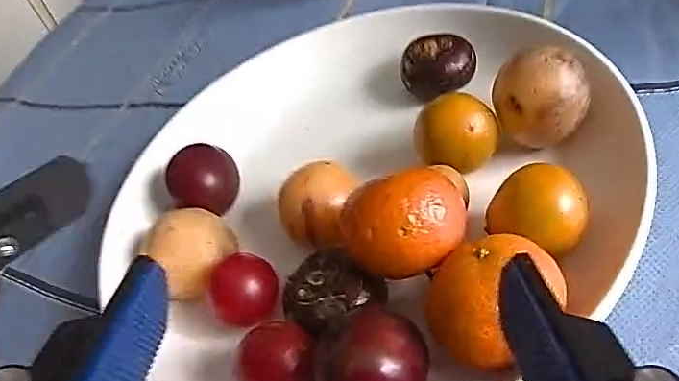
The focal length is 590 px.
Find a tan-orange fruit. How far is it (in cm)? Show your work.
Location: (404, 223)
Edges: (344, 245), (465, 203)
Size in the image = sqrt((465 - 344)**2 + (245 - 203)**2) = 128 px
Actual size ~ 4.6 cm
Depth = focal length * actual size / size in the image = 590 * 4.6 / 128 = 21.2 cm
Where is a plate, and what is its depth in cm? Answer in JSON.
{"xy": [324, 93], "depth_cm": 35.0}
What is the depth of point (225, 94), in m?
0.345
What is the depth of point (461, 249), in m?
0.192
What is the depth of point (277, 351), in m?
0.195
